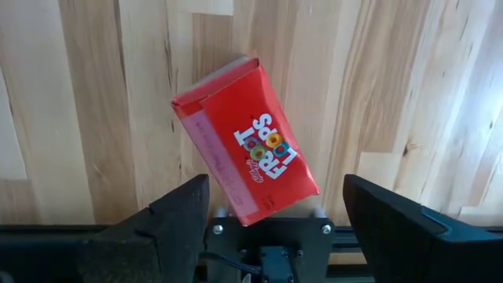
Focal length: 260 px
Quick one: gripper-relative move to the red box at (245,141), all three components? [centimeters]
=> Left by 1.5 cm / up by 1.7 cm / forward by 0.8 cm.
